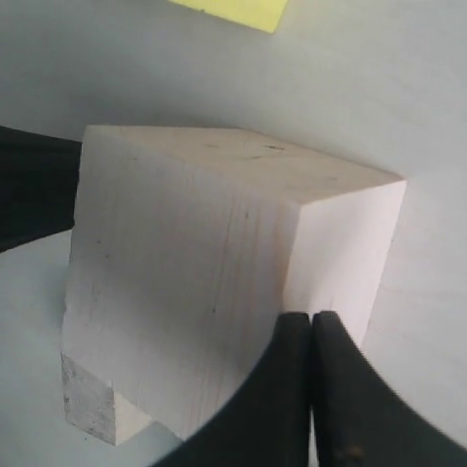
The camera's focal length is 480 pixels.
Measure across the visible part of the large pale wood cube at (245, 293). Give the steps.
Real size: about 10.8 cm
Edges: (70, 273), (370, 308)
Size in pixels = sqrt((370 - 70)^2 + (308 - 273)^2) = 302 px
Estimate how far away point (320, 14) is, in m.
0.189
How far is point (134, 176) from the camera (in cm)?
13.7
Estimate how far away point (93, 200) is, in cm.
14.8
